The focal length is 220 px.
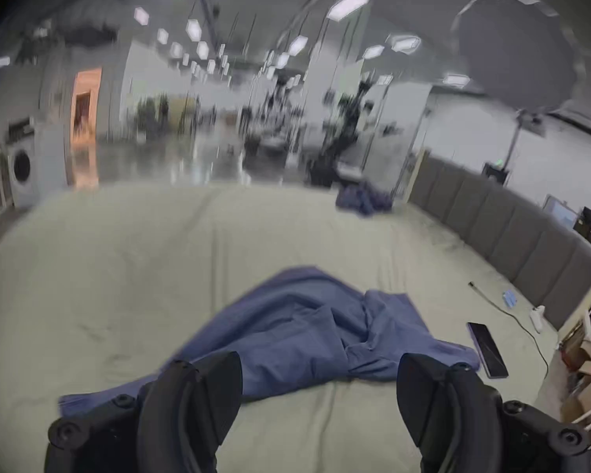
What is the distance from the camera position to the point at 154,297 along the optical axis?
1.035ft

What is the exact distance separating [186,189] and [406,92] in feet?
10.15

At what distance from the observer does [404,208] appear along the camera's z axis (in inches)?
42.12

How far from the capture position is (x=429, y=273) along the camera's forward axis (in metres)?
0.56

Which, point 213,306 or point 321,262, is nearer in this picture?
point 213,306

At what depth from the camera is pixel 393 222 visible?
84.9 centimetres

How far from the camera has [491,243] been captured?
0.73m

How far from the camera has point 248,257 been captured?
1.519 ft

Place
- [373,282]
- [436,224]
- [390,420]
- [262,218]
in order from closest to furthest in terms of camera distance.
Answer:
1. [390,420]
2. [373,282]
3. [262,218]
4. [436,224]

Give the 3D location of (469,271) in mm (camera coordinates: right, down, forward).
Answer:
(616, 112, 624)

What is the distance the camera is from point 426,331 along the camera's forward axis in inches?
13.18

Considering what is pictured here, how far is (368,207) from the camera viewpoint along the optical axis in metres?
0.87

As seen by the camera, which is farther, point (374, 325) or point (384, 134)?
point (384, 134)

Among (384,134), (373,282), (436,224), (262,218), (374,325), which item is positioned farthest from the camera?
(384,134)

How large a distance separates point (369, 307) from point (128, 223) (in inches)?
23.81

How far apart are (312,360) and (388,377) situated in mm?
125

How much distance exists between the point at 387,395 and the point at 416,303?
0.25 meters

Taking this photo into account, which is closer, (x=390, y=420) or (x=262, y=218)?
(x=390, y=420)

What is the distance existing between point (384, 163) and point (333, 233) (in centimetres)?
279.2

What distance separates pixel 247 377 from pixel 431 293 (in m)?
0.47

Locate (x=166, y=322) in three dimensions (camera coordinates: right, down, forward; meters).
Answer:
(-0.196, 0.122, 0.282)

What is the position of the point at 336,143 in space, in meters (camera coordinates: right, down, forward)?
(0.474, -1.159, 2.571)

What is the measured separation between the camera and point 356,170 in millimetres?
2697
